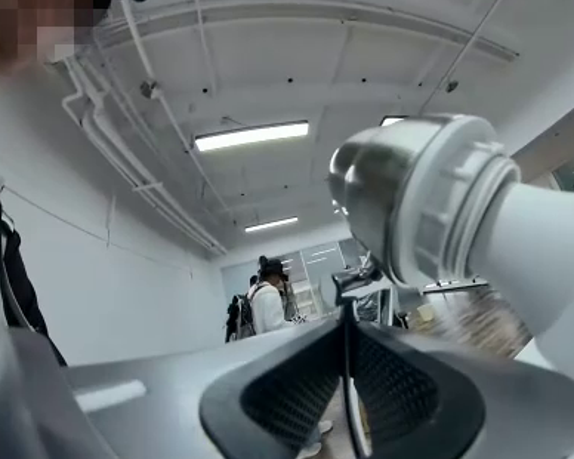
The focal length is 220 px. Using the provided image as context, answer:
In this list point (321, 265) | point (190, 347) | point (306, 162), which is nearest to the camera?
point (190, 347)

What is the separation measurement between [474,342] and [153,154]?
507.9cm

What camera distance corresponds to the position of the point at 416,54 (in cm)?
207.6

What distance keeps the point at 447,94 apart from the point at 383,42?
1646mm

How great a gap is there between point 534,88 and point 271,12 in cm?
370.3

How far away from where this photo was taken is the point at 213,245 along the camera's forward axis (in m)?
5.398

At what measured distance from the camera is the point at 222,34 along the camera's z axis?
179.9 centimetres

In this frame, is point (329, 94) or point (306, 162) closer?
point (329, 94)

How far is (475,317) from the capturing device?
2337 mm

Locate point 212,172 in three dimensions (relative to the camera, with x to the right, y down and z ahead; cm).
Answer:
(-143.4, -104.5, 421.1)

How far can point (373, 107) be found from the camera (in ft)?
10.260

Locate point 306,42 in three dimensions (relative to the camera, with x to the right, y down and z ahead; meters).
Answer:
(0.099, -2.032, 1.985)

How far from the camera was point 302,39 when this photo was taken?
1.943 m

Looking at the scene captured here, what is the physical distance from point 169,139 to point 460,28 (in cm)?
424.6

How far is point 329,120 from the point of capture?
3.358 m

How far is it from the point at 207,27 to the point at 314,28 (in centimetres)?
106.7

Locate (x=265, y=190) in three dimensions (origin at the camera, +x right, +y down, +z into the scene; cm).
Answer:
(-52.1, -91.7, 531.7)

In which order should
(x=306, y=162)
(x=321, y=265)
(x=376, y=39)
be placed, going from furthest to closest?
1. (x=321, y=265)
2. (x=306, y=162)
3. (x=376, y=39)

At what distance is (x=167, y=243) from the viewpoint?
406.6cm

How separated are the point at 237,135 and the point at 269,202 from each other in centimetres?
364.9

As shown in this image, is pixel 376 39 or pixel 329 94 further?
pixel 329 94

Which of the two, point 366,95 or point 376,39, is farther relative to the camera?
point 366,95

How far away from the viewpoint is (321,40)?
197.4 cm
